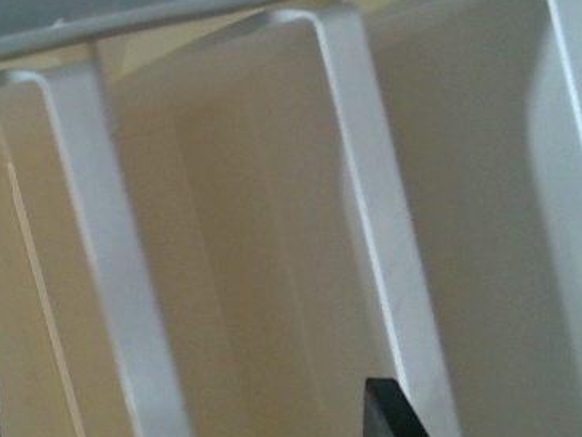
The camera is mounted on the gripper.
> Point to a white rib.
[127, 316]
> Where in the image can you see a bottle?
This photo doesn't show any bottle.
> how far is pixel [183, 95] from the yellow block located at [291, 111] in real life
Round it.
There isn't a yellow block in this view.
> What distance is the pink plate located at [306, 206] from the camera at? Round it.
The camera can't see the pink plate from here.
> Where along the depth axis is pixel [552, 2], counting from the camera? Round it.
Pixel [552, 2] sits about 7 inches away.
